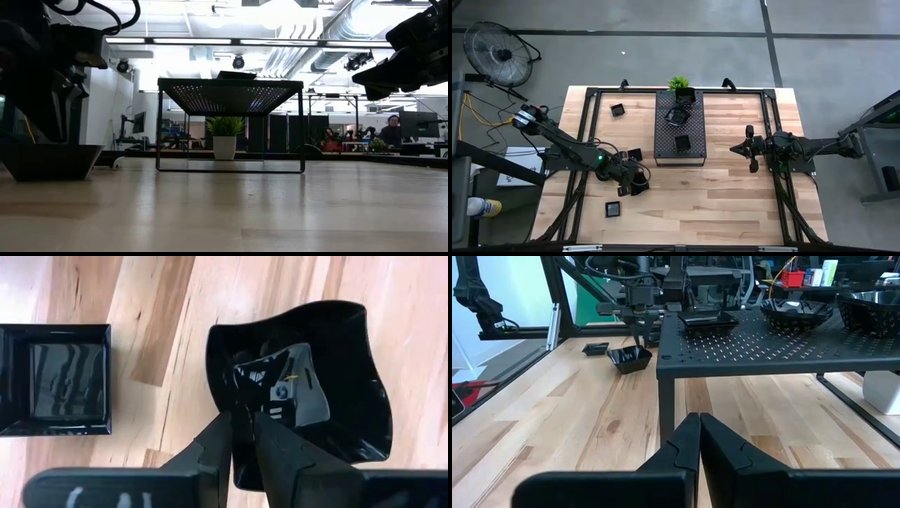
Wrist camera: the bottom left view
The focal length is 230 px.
> Work out which of the glossy black wavy-rimmed mini plate at (329, 389) and point (260, 495) is closer to the camera. Answer in JSON.
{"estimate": "glossy black wavy-rimmed mini plate at (329, 389)"}
> depth of point (180, 274)
[millimeters] Answer in JSON.
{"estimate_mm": 152}
> Checking: how far is point (282, 269) from my camera right now? [millimeters] Answer in JSON.
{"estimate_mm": 158}
> Along the viewing direction, how far away is point (118, 289)? [millimeters] Answer in JSON.
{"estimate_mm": 148}
> what's the real distance the glossy black wavy-rimmed mini plate at (329, 389) to point (51, 280)
[millimeters] Answer in JSON.
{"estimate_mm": 186}
> Please report the distance between the lens and point (421, 314). [millimeters] Answer in JSON.
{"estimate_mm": 166}
